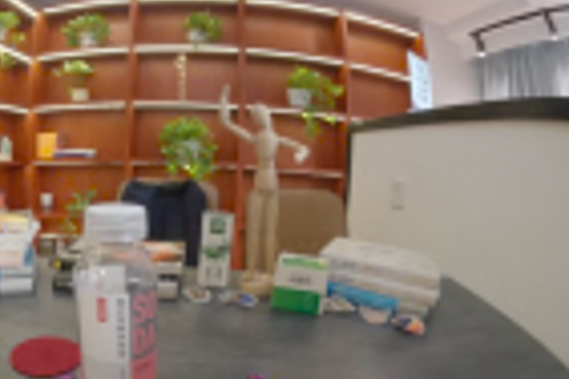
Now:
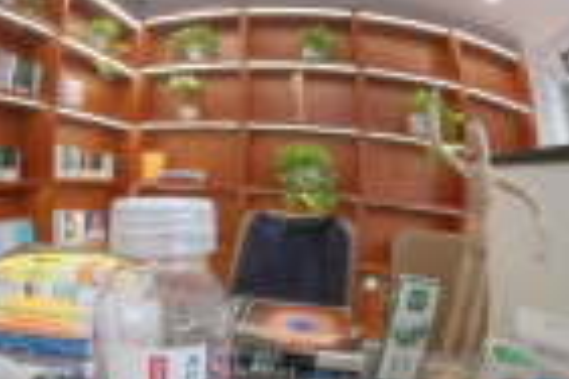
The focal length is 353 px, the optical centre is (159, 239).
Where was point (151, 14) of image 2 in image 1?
[49, 4]
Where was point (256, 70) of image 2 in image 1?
[143, 54]
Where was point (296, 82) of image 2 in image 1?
[179, 63]
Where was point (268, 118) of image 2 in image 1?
[152, 97]
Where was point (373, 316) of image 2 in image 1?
hidden
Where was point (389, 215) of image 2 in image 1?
hidden
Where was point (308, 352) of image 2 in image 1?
hidden
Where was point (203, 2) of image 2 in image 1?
out of view
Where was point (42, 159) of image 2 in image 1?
out of view
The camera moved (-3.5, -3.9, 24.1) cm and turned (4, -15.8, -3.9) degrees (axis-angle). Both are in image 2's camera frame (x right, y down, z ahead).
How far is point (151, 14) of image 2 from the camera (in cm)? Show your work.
In image 1: (49, 4)
Lens distortion: too large to triangulate
Depth ≈ 230.7 cm
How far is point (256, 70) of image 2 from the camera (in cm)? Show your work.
In image 1: (143, 54)
Lens distortion: too large to triangulate
Depth ≈ 220.0 cm
